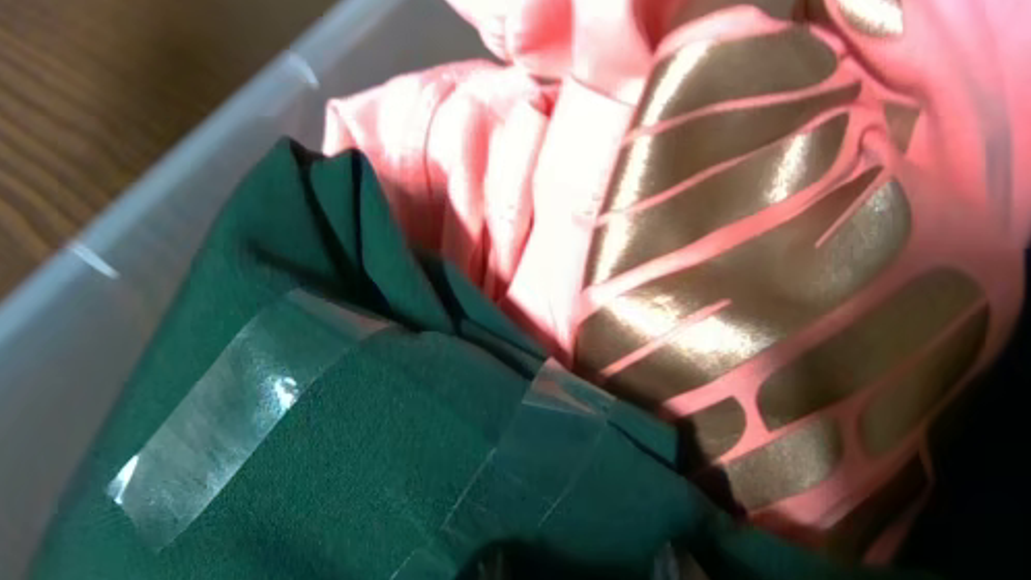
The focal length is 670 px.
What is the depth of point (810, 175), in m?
0.097
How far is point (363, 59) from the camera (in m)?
0.129
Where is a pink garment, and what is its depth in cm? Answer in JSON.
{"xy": [787, 303], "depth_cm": 9.6}
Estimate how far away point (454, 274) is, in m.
0.104
